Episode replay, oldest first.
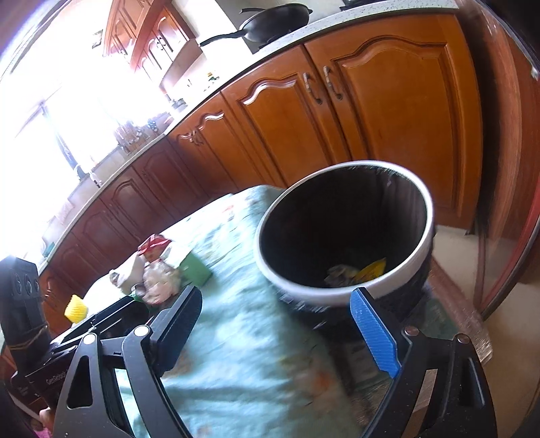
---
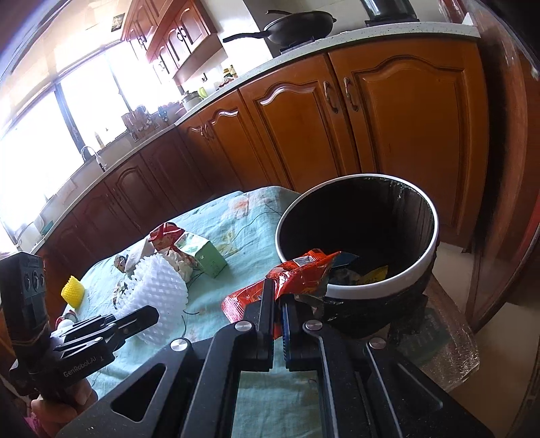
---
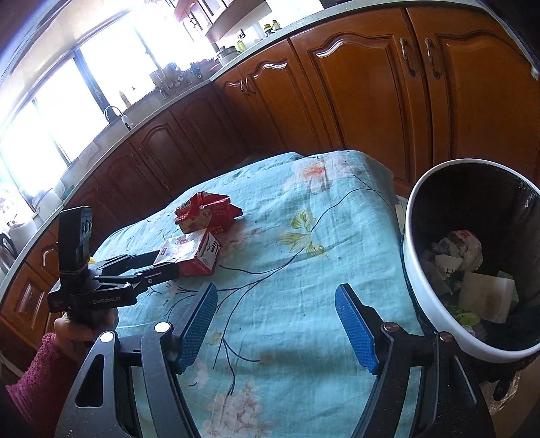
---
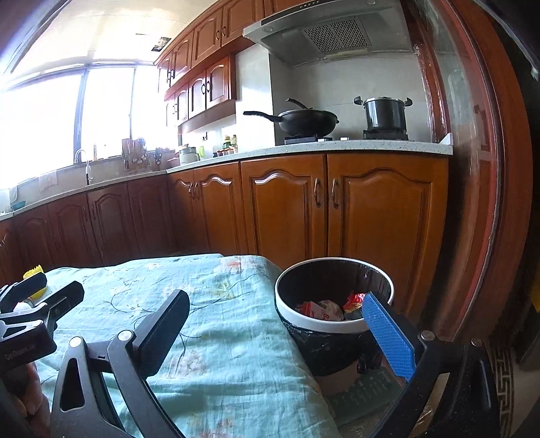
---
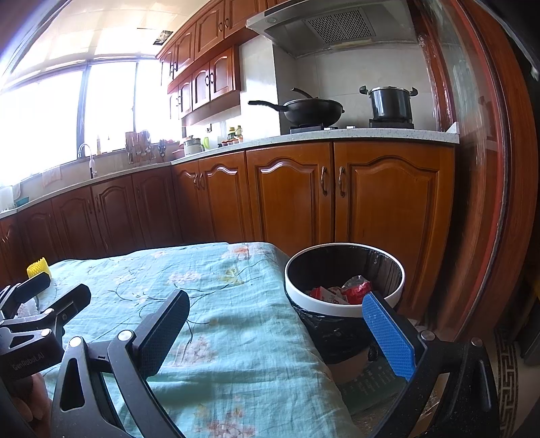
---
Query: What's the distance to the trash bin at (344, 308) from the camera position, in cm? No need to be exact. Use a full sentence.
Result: The depth of the trash bin at (344, 308) is 22 cm.
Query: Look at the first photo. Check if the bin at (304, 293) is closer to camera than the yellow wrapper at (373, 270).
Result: yes
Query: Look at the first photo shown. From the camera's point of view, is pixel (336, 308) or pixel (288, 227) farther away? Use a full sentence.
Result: Comparing how far pixel (288, 227) and pixel (336, 308) are from the camera, the farther is pixel (288, 227).
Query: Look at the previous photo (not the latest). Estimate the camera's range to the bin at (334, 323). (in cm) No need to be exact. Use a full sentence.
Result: The distance between the lens and the bin at (334, 323) is 22 cm.
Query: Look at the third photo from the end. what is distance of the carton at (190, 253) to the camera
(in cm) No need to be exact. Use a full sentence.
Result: Seen from the camera, the carton at (190, 253) lies at a depth of 21 cm.
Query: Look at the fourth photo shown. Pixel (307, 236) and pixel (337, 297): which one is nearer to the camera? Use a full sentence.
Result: Comparing pixel (307, 236) and pixel (337, 297), the smaller distance from the camera belongs to pixel (337, 297).
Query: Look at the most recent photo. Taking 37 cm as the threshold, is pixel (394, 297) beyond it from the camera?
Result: no
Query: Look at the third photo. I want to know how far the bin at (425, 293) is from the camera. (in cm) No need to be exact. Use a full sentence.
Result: Relative to the camera, the bin at (425, 293) sits at a depth of 10 cm.
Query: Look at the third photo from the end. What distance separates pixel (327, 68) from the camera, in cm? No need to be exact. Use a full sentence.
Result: Pixel (327, 68) has a depth from the camera of 50 cm.
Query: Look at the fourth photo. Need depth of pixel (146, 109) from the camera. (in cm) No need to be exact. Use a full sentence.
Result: The picture puts pixel (146, 109) at a depth of 147 cm.
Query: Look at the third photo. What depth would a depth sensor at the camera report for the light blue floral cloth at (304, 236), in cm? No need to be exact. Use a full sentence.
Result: From where the picture was taken, the light blue floral cloth at (304, 236) is about 20 cm away.
